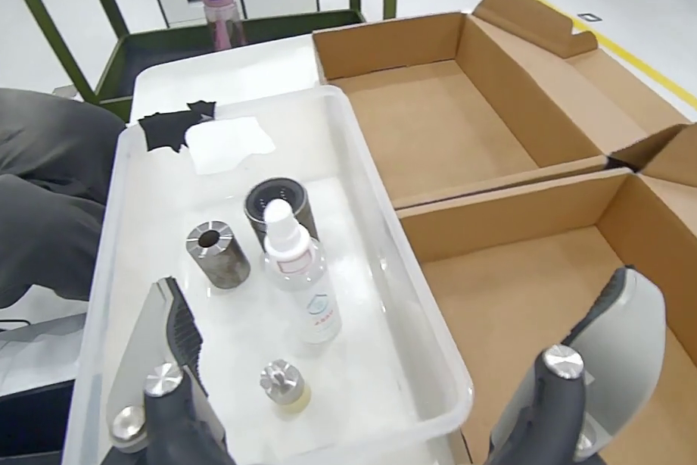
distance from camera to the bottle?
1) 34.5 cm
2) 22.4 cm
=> 2
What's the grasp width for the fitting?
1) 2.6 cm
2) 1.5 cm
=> 1
